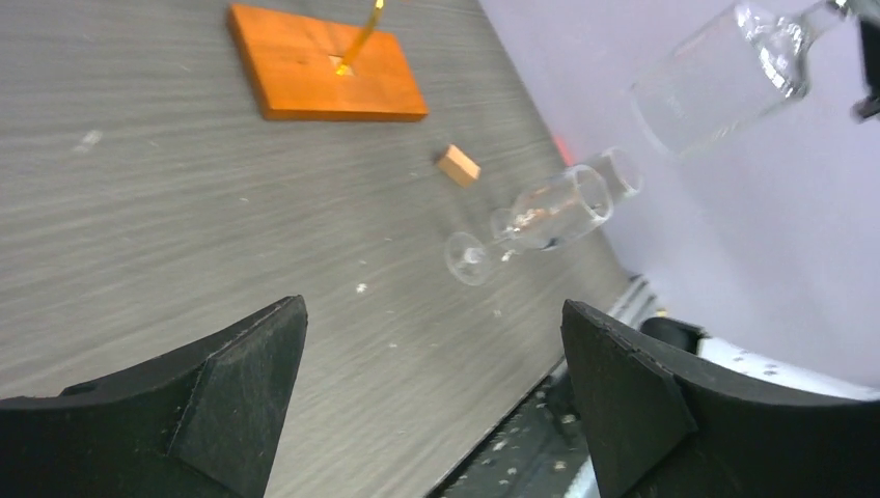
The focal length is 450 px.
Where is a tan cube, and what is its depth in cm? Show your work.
Location: (457, 165)
Endpoints: (444, 154), (474, 180)
Size in pixels = √((474 - 444)² + (180 - 154)²) = 40 px
Real size ≈ 4.9 cm
Depth = focal length × real size / size in pixels = 450 × 4.9 / 40 = 55.1 cm
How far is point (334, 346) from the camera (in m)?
0.388
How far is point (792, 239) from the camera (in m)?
0.662
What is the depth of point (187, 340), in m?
0.317
